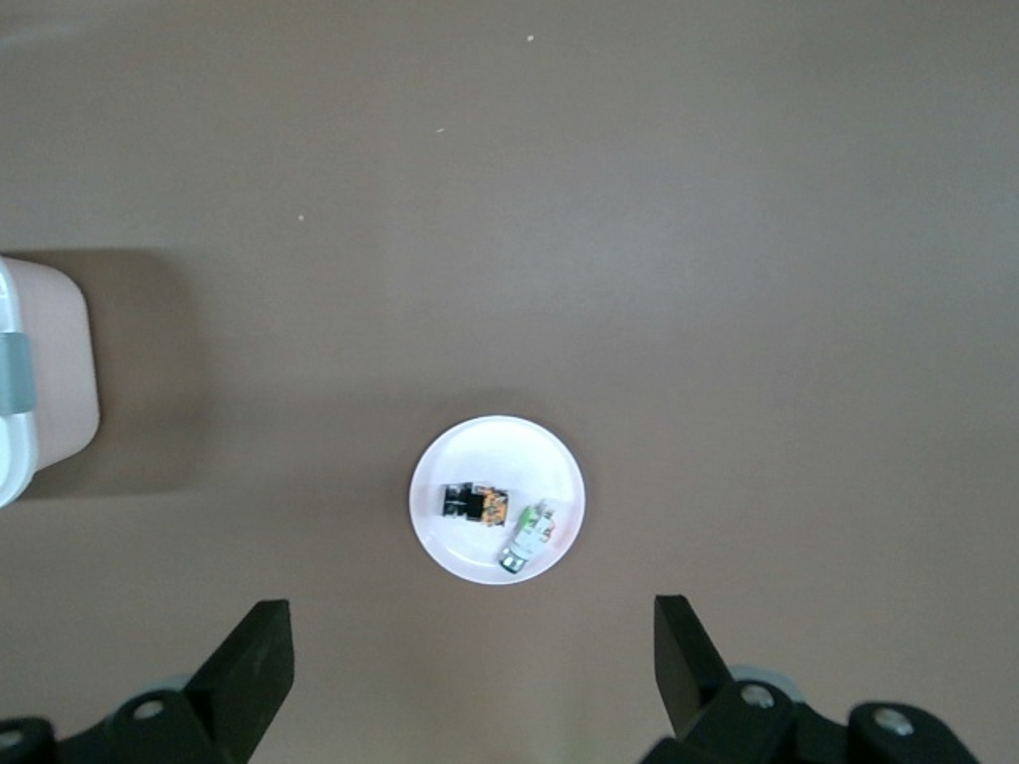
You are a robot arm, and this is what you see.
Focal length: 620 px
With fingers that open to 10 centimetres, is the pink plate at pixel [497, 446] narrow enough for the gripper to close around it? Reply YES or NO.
NO.
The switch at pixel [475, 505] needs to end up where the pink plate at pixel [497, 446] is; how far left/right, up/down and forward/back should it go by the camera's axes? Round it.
Right: 2 centimetres, then up: 6 centimetres, then forward: 2 centimetres.
